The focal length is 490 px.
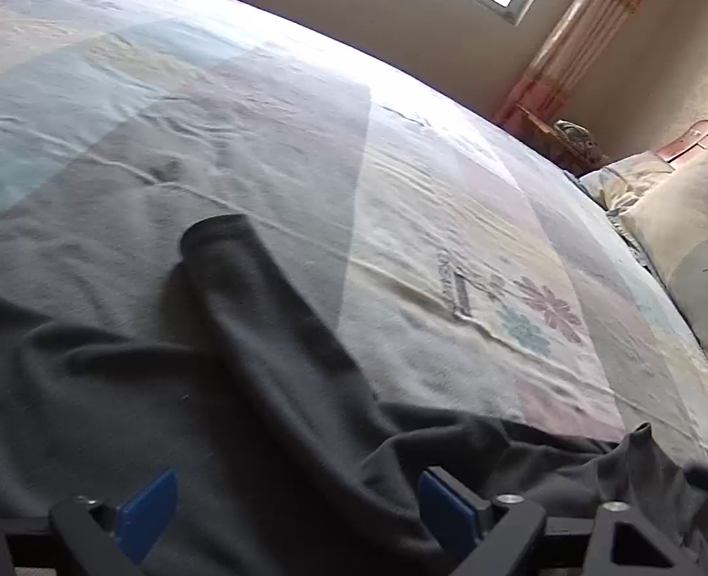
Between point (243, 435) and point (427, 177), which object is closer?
point (243, 435)

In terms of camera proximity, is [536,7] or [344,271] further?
[536,7]

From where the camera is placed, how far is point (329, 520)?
0.723 ft

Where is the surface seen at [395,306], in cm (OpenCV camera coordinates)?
(3.3, 1.5, 39.0)

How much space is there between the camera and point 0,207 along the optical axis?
0.27 m

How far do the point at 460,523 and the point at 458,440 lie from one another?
0.559 feet

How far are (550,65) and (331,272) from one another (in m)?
2.44

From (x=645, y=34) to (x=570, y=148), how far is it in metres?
1.14

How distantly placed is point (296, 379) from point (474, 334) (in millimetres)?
214

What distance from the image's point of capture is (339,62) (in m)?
1.10

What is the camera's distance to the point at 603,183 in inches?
63.97

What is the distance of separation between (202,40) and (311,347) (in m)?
0.69

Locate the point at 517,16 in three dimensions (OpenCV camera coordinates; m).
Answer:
(0.911, -1.496, 2.269)

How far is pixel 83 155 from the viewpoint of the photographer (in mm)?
352

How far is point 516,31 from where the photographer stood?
2.29 m

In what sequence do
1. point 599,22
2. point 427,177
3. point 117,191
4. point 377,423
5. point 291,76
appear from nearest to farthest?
point 377,423, point 117,191, point 427,177, point 291,76, point 599,22

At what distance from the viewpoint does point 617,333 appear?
2.110 ft

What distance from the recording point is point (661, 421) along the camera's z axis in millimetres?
526

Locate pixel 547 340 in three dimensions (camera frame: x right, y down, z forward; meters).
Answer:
(0.213, 0.051, 0.508)

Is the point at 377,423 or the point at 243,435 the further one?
the point at 377,423

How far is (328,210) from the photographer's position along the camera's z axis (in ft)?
1.50

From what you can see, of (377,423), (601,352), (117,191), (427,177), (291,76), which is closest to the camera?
(377,423)

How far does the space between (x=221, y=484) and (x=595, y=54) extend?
9.059ft
